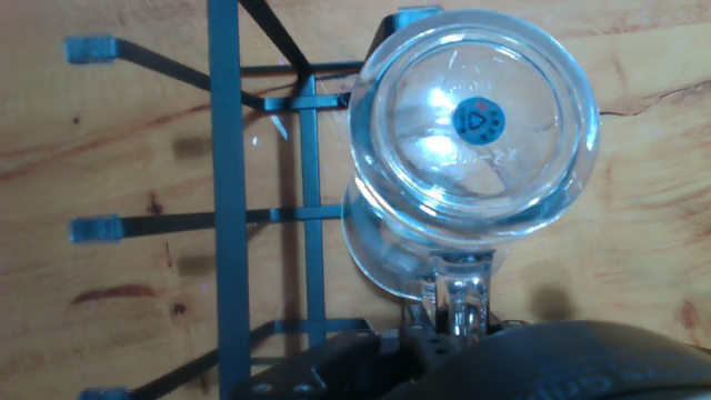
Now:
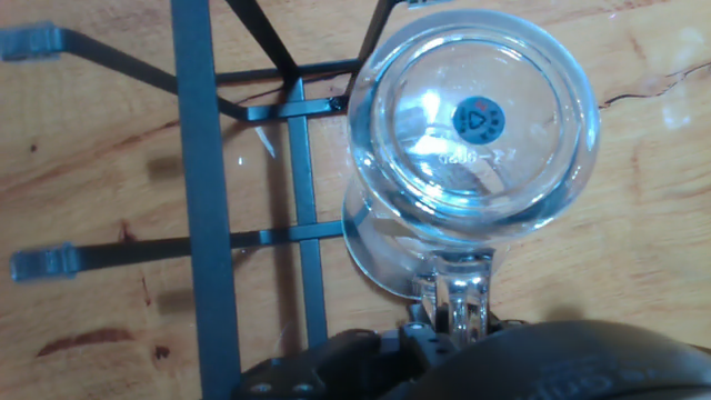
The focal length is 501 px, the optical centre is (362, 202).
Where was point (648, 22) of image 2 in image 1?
[634, 46]
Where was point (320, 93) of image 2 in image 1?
[331, 90]
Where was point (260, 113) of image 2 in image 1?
[275, 104]
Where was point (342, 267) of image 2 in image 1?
[340, 247]
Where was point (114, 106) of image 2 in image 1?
[149, 88]
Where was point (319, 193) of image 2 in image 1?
[324, 180]
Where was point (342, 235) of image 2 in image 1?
[341, 218]
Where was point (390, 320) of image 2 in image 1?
[379, 296]
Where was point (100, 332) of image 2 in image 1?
[127, 287]
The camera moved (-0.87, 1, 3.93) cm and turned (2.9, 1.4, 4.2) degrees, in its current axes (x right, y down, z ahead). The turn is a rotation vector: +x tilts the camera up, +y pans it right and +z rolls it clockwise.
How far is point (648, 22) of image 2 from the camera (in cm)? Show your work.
Same point in image 1: (634, 46)
Lens distortion: small
Corrected for the turn = (634, 46) rotated by (-2.9, -1.4, -4.2) degrees = (604, 57)
Disparity in x = 604 - 648 = -44 px
Pixels from centre = 604 - 362 = 242 px
Depth = (focal length · move right - pixels from centre · move ahead) / disparity = (501 · (-0.87) - 242 · 3.93) / (-44) = (-435.87 - 951.06) / (-44) = -1386.93 / (-44) = 31.5 cm
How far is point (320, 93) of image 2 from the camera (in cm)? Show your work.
Same point in image 1: (331, 90)
Lens distortion: small
Corrected for the turn = (331, 90) rotated by (-2.9, -1.4, -4.2) degrees = (312, 119)
Disparity in y = 119 - 93 = 26 px
Pixels from centre = 119 - 202 = -83 px
Depth = (focal length · move down - pixels from centre · move ahead) / disparity = (501 · 1 - (-83) · 3.93) / 26 = (501 - (-326.19)) / 26 = 827.19 / 26 = 31.8 cm
